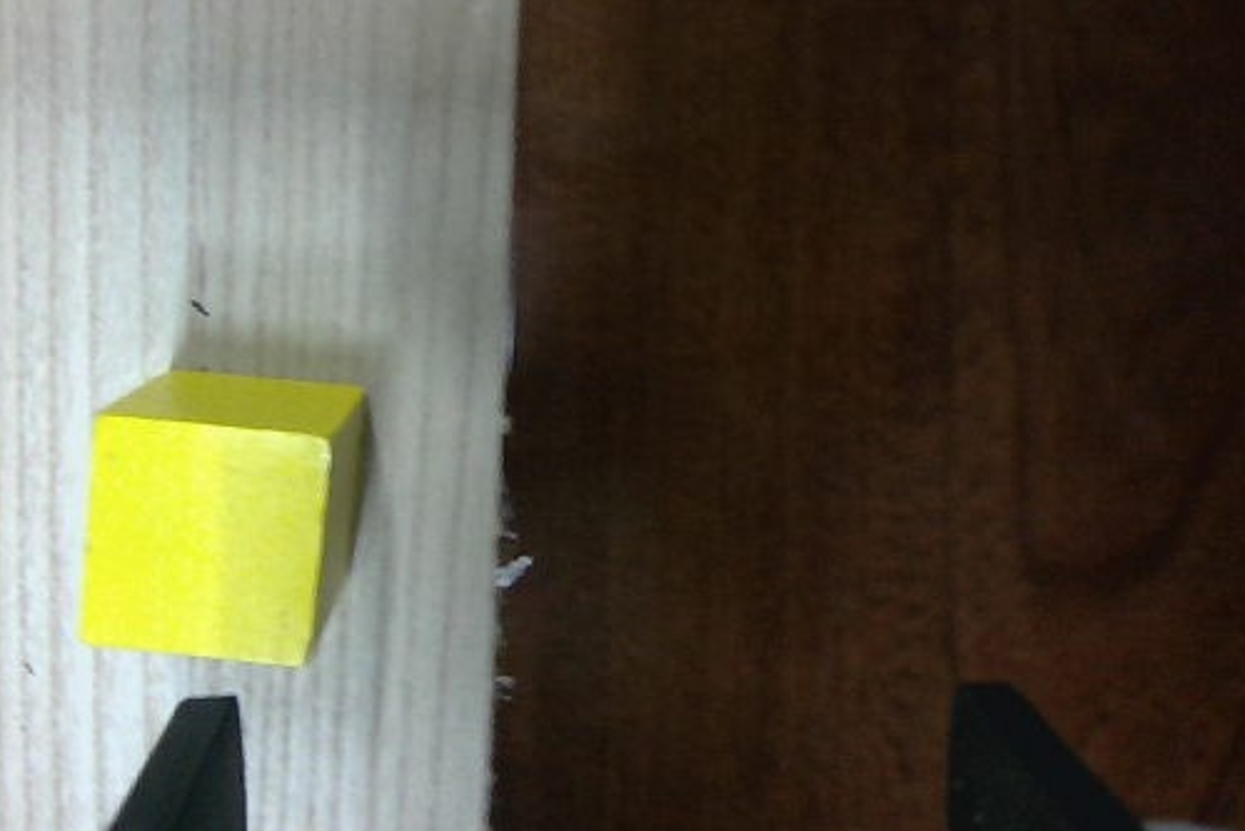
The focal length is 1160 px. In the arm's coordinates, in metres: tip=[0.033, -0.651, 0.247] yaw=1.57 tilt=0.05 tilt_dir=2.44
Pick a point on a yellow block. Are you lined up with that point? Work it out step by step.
Yellow block: at (223, 515)
Going straight down, the gripper lands at: (564, 613)
Offset right in the image ≈ -0.067 m
Offset up in the image ≈ 0.008 m
Image right, in the arm's axes = (cos(yaw), sin(yaw)) = (cos(1.57), sin(1.57)) = (0.001, 1.000)
Image up, in the arm's axes = (-sin(yaw), cos(yaw)) = (-1.000, 0.001)
Move = offset right × image right + offset up × image up = -0.067 × (0.001, 1.000) + 0.008 × (-1.000, 0.001) = (-0.008, -0.067) m
Goal = tip + move = (0.033, -0.651) + (-0.008, -0.067) = (0.025, -0.718) m
Distance to move = √((-0.008)² + (-0.067)²) = 0.067 m
Lined up (within 0.02 m)? 0.067 ≥ 0.02, so no
